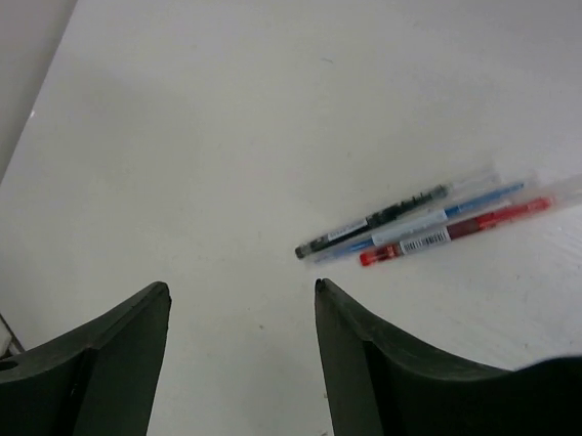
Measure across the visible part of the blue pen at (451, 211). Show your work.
Real size ~ 13.8 cm
Edges: (316, 261), (524, 185)
Size in pixels = sqrt((524 - 316)**2 + (261 - 185)**2) = 221 px
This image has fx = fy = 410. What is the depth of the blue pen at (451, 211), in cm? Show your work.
Distance = focal length * real size / size in pixels = 410 * 13.8 / 221 = 25.6 cm
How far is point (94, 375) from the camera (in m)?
0.081
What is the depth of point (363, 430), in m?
0.084
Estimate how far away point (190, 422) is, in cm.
33.6
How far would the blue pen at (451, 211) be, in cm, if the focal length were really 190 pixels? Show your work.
Distance = focal length * real size / size in pixels = 190 * 13.8 / 221 = 11.9 cm
